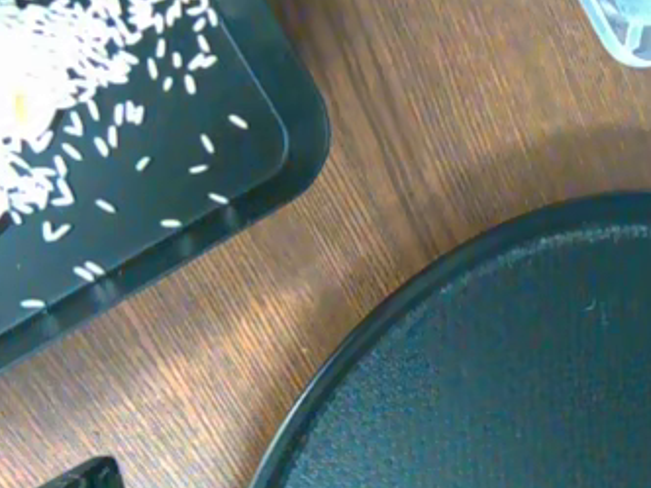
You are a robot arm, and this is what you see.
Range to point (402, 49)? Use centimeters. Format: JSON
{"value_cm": 25.1}
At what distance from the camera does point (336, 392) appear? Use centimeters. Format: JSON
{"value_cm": 24.9}
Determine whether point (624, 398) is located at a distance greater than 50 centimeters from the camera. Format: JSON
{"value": false}
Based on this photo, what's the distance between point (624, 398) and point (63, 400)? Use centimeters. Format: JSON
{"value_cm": 22.7}
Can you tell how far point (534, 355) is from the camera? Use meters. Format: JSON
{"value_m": 0.261}
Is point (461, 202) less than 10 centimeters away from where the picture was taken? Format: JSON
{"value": false}
